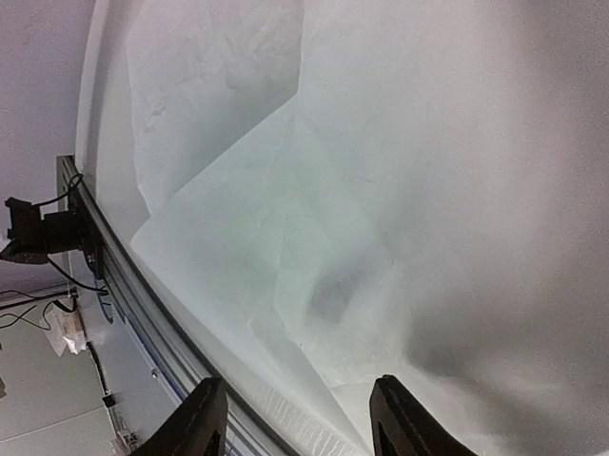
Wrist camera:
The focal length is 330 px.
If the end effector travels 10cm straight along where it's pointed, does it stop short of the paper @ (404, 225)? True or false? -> False.
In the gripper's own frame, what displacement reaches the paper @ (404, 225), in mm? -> Right: 39mm, up: 35mm and forward: 48mm.
